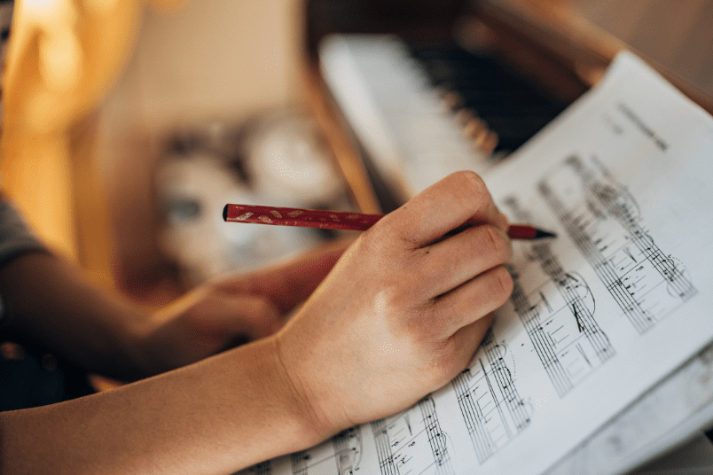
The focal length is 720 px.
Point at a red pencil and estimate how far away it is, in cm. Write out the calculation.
Position in the image: (334, 221)
Edges: (223, 213), (552, 234)
Size in the image = sqrt((552 - 223)**2 + (234 - 213)**2) = 330 px
Real size ~ 15.0 cm
Distance = focal length * real size / size in the image = 720 * 15.0 / 330 = 32.7 cm
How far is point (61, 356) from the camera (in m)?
0.45
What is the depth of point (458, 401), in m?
0.33
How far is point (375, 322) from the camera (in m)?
0.31
